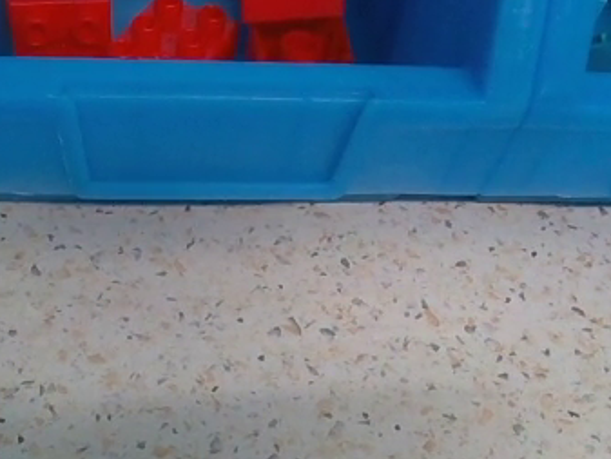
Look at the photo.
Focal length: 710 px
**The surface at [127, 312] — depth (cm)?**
Roughly 18.7 cm.

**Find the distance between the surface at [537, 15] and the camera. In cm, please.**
17.6 cm, roughly.

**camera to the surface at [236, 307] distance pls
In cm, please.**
It's 19.6 cm away.

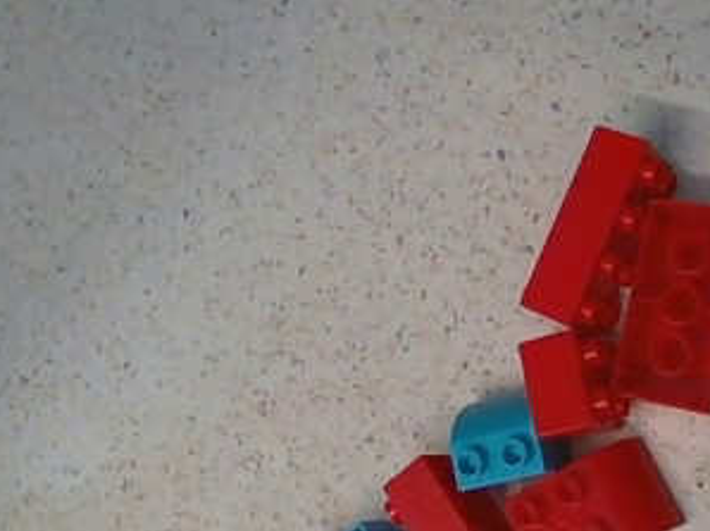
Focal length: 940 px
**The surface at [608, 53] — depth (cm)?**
Roughly 33.4 cm.

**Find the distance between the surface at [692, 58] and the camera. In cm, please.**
31.6 cm, roughly.

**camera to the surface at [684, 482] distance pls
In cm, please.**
It's 29.1 cm away.

